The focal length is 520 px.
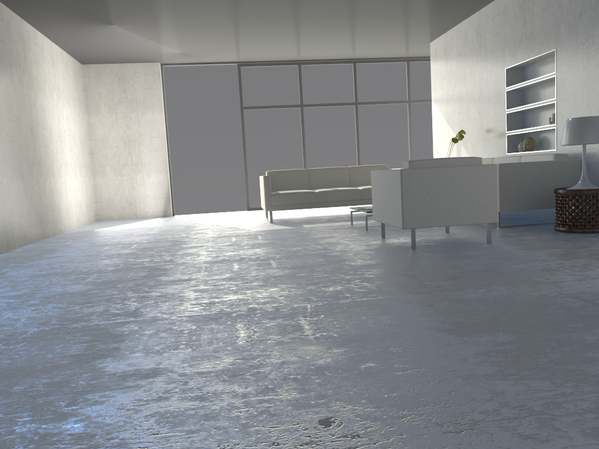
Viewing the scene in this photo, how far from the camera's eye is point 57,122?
6786 mm

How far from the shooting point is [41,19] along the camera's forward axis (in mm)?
5888

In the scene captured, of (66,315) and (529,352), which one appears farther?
(66,315)

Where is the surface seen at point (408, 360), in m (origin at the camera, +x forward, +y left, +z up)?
(1.65, -0.34, -0.43)

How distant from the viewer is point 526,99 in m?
5.97

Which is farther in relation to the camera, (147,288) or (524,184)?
(524,184)

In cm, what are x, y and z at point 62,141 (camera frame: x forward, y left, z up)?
(697, 318, 111)

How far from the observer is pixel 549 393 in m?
1.36

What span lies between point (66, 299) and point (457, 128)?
5.99 meters

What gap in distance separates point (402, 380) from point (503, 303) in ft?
3.17

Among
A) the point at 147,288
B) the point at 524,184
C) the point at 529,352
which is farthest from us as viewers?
the point at 524,184

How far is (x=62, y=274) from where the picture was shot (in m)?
3.60

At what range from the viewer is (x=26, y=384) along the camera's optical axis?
5.33 ft

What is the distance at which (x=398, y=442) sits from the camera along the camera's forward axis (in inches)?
45.7

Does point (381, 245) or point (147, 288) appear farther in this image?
point (381, 245)

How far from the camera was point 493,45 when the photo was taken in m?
6.21

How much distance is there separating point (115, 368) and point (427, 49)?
8.08m

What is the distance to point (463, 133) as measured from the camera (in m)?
6.75

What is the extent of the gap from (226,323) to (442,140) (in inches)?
253

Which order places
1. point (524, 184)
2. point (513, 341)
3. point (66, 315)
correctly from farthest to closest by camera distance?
point (524, 184)
point (66, 315)
point (513, 341)

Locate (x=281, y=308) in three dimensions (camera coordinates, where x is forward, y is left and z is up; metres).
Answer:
(2.37, 0.08, -0.38)

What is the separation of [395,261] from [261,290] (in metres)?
1.04

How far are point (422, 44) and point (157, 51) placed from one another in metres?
4.07
